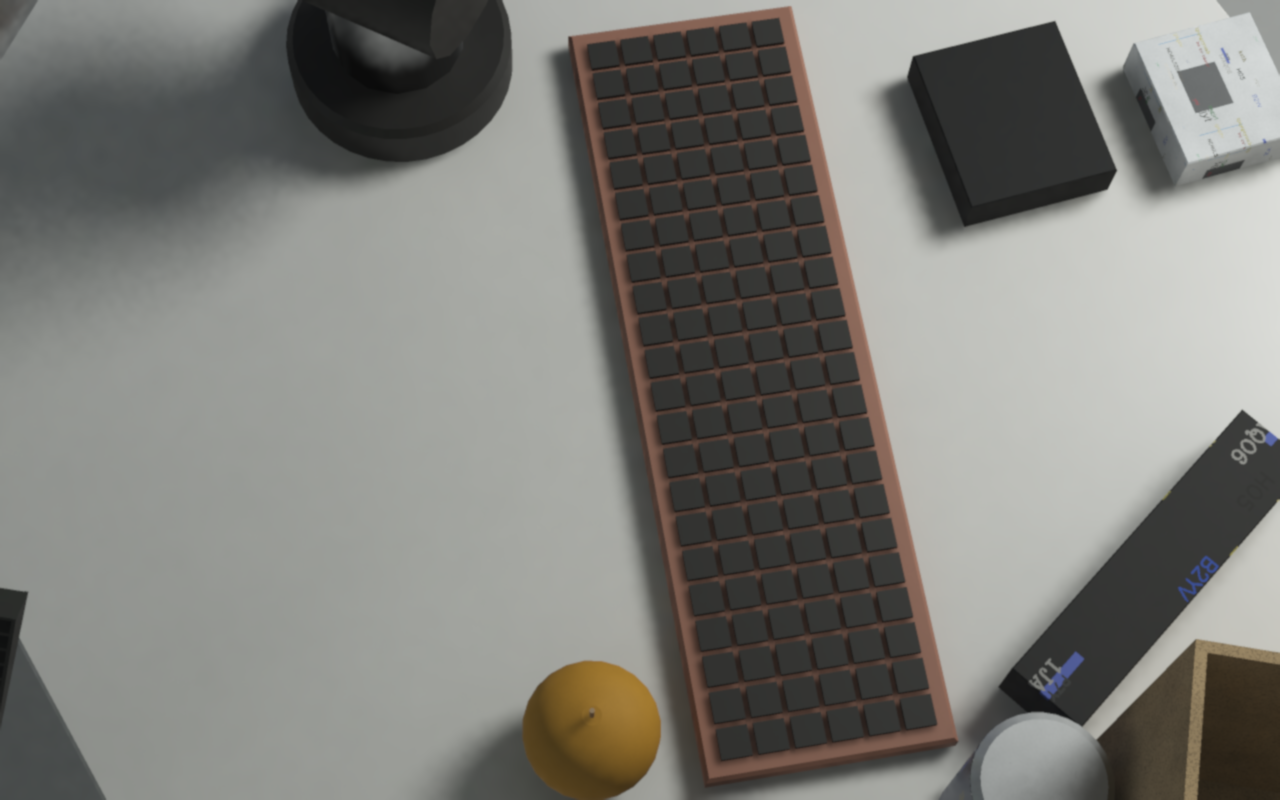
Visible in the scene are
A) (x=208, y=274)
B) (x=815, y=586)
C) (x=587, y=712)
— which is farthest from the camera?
(x=208, y=274)

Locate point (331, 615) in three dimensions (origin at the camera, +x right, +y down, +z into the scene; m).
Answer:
(-0.160, 0.112, 1.148)

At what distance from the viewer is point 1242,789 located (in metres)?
1.125

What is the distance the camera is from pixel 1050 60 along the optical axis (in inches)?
49.22

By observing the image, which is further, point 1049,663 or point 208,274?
point 208,274

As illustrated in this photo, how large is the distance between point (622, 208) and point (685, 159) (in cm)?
4.6

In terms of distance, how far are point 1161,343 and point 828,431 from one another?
197 mm

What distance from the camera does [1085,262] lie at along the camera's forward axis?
4.045 ft

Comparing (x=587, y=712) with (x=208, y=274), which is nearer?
(x=587, y=712)

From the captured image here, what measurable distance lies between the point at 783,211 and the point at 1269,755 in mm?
387

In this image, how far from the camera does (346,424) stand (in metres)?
1.187

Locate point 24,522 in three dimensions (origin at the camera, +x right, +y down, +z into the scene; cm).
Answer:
(-32.3, 6.4, 116.2)

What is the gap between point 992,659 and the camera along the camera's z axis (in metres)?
1.149

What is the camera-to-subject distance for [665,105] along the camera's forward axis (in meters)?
1.246

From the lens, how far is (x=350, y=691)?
113.4 centimetres

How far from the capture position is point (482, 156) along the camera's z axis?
124.7 centimetres

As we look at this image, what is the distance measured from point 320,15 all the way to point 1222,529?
563mm
